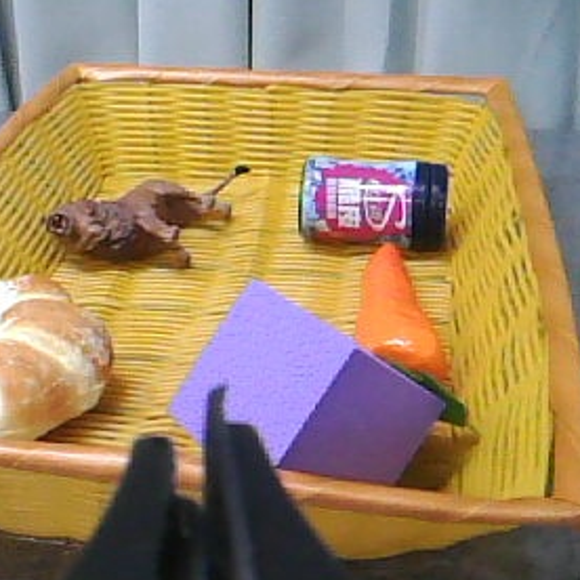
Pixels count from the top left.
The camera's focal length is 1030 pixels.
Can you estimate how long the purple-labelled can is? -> Approximately 7.6 cm
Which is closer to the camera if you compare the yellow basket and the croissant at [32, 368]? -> The croissant
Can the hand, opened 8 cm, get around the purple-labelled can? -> Yes
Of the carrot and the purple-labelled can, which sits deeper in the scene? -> The purple-labelled can
